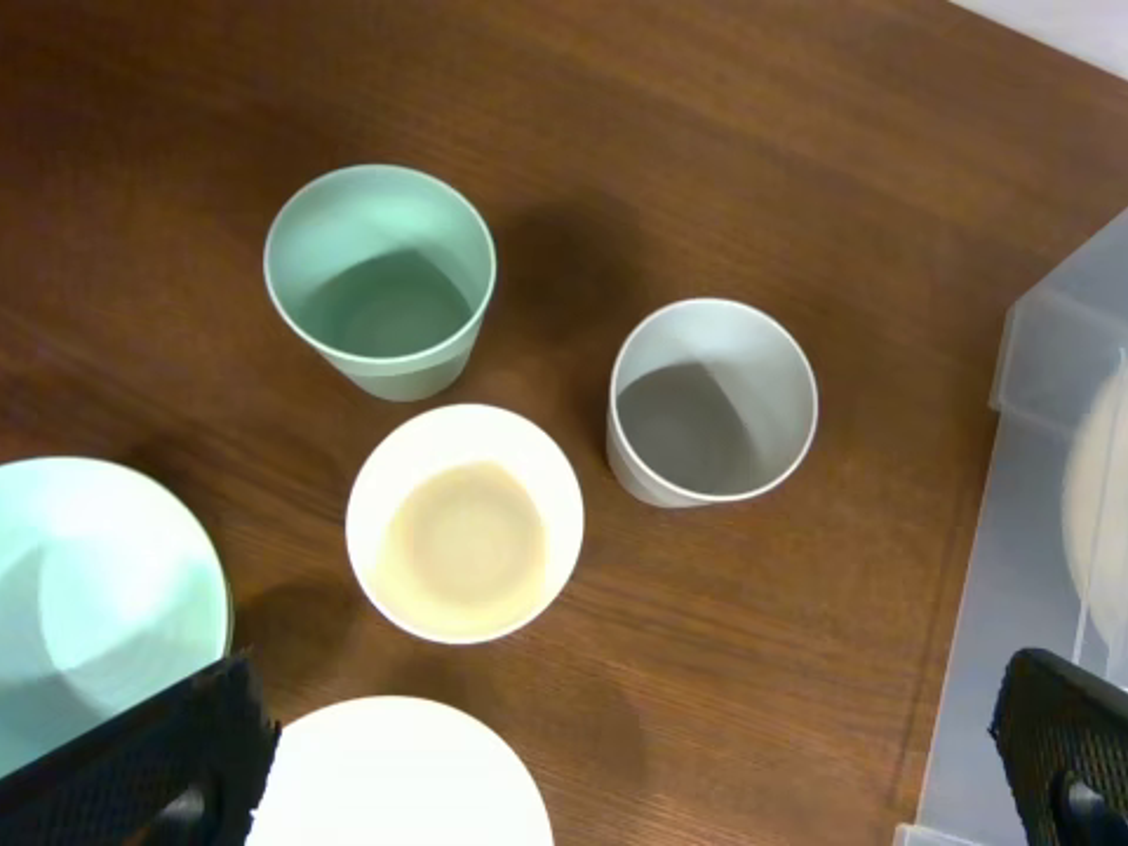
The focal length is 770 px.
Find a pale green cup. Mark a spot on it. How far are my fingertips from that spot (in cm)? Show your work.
Where the fingertips would meet: at (632, 695), depth ≈ 9.5 cm
Pale green cup: at (381, 262), depth ≈ 32.5 cm
Ahead = object depth − fingertip depth = 32.5 − 9.5 = 23.0 cm
Right of the fingertips ≈ -10.9 cm
Down from the fingertips ≈ -10.3 cm
Distance = √(ahead² + right² + down²) = √(23.0² + (-10.9)² + (-10.3)²) = 27.5 cm
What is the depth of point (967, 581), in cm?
36.2
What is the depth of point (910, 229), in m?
0.416
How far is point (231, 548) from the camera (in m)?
0.312
